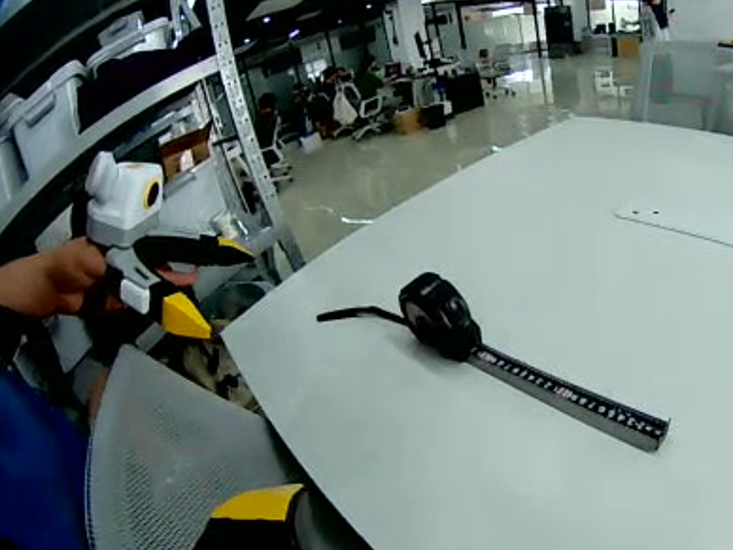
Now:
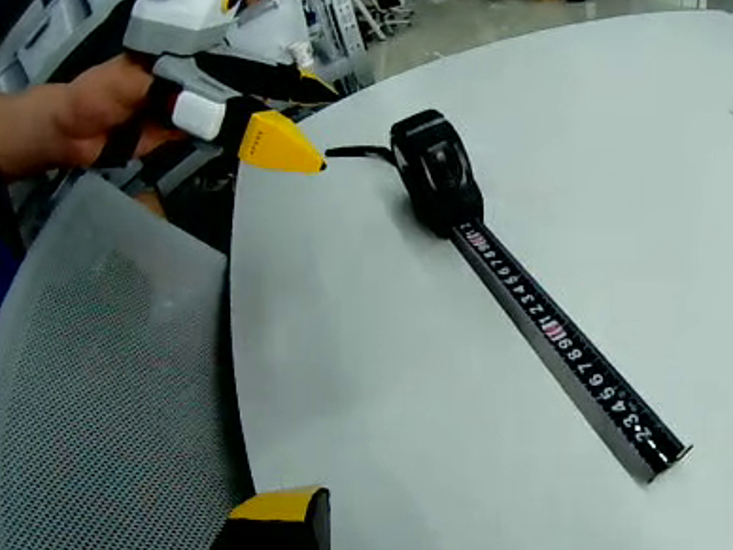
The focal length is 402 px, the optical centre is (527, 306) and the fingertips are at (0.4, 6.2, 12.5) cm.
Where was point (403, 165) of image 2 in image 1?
[419, 316]
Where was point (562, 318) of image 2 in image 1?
[565, 384]
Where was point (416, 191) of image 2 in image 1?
[433, 334]
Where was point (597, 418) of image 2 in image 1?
[611, 428]
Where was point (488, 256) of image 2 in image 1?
[500, 364]
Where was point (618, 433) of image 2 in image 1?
[627, 431]
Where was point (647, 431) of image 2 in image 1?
[642, 423]
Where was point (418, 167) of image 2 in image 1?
[437, 316]
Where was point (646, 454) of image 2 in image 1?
[647, 433]
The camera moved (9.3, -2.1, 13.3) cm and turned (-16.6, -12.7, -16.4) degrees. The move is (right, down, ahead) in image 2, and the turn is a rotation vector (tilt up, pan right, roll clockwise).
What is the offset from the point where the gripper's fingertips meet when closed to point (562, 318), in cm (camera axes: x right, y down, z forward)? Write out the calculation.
Match in image 1: (565, 384)
Lens distortion: small
With the camera's turn undone = (565, 384) rotated by (16.6, 12.7, 16.4) degrees = (648, 289)
Disparity in x = 648 - 562 = 86 px
Pixels from centre = 648 - 527 = 121 px
Depth = (focal length * move right - pixels from centre * move ahead) / disparity = (402 * 9.3 - 121 * 13.3) / 86 = (3738.6 - 1609.3) / 86 = 2129.3 / 86 = 24.8 cm
Right of the camera = (x - centre x) * depth / focal length = (562 - 527) * 24.8 / 402 = 2.2 cm
Down from the camera = (y - centre y) * depth / focal length = (318 - 306) * 24.8 / 402 = 0.7 cm
Offset = (right, down, depth) - fingertips = (2.2, 0.7, 24.8) - (0.4, 6.2, 12.5) = (1.8, -5.5, 12.3) cm
Between the fingers? no
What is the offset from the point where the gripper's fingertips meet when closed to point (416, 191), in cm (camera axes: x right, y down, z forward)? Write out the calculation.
Match in image 1: (433, 334)
Lens distortion: small
With the camera's turn undone = (433, 334) rotated by (16.6, 12.7, 16.4) degrees = (535, 203)
Disparity in x = 535 - 416 = 119 px
Pixels from centre = 535 - 527 = 8 px
Depth = (focal length * move right - pixels from centre * move ahead) / disparity = (402 * 9.3 - 8 * 13.3) / 119 = (3738.6 - 106.4) / 119 = 3632.2 / 119 = 30.5 cm
Right of the camera ≈ -8.9 cm
Down from the camera ≈ -9.3 cm
Offset = (right, down, depth) - fingertips = (-8.9, -9.3, 30.5) - (0.4, 6.2, 12.5) = (-9.3, -15.5, 18.0) cm
Between the fingers? no
